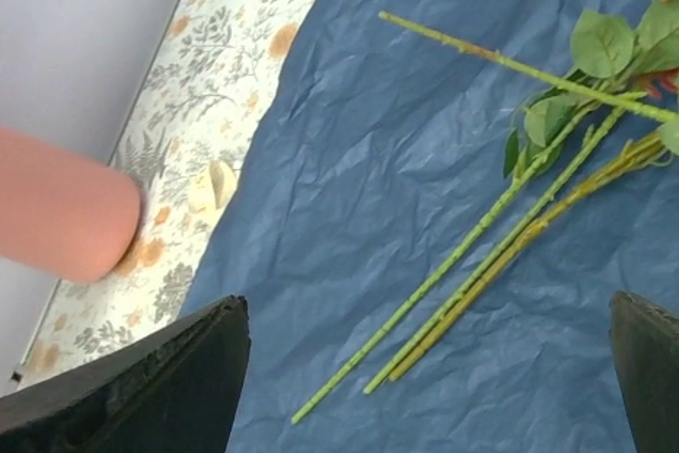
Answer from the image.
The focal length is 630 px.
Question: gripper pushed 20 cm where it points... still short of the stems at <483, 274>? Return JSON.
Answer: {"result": false}

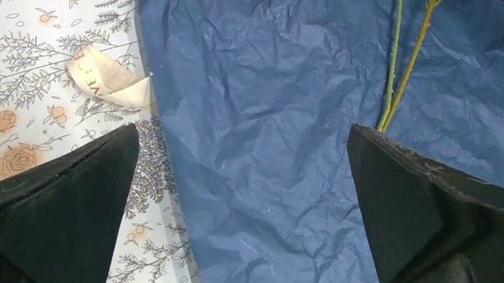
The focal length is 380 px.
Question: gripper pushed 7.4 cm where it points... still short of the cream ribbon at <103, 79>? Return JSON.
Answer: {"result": true}

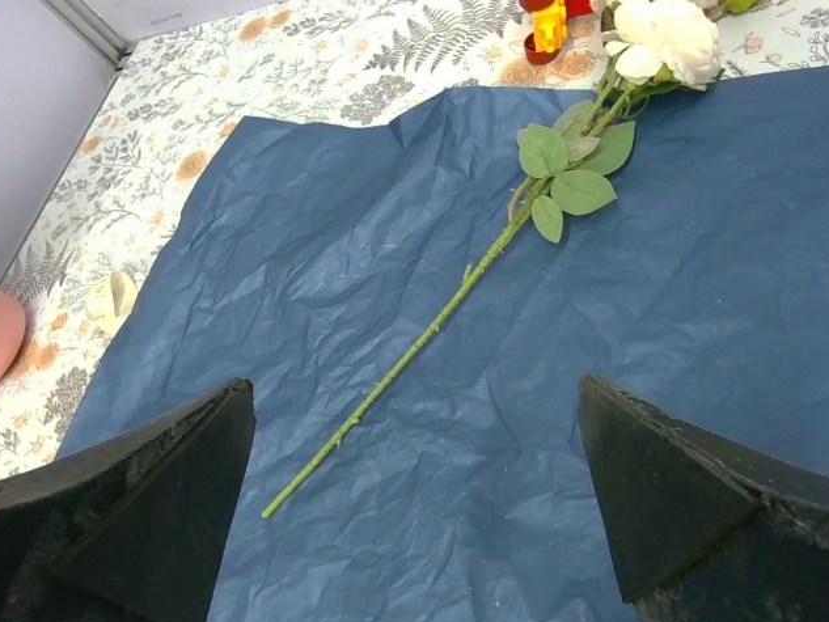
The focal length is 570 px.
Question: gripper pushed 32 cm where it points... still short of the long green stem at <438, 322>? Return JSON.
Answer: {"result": false}

